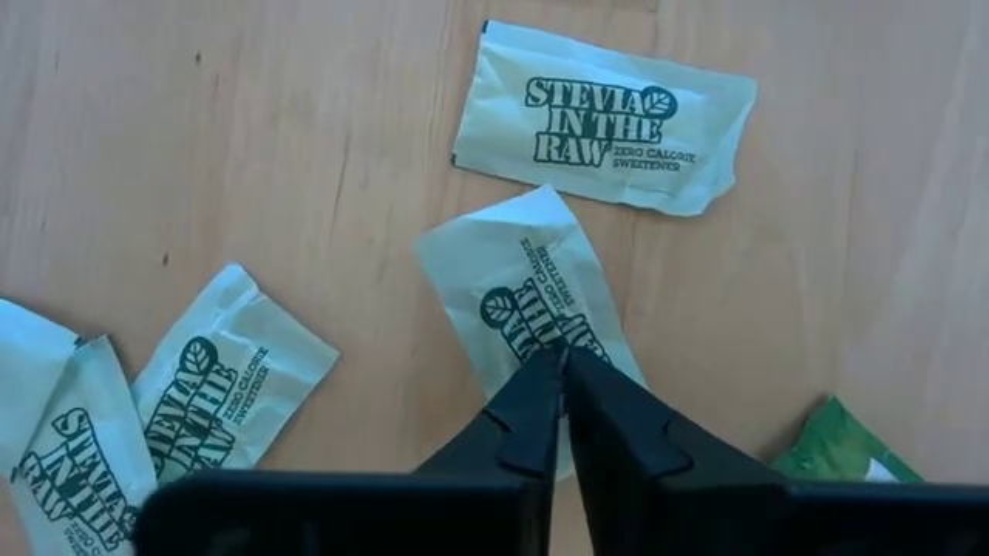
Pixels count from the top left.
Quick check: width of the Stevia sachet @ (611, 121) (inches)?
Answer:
around 1.3 inches
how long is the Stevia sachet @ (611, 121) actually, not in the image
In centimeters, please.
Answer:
around 6.0 centimeters
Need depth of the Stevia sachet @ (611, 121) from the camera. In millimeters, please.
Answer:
around 109 millimeters
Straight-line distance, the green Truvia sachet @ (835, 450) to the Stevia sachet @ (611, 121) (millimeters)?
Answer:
around 86 millimeters
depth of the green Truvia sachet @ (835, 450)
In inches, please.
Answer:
around 4.2 inches
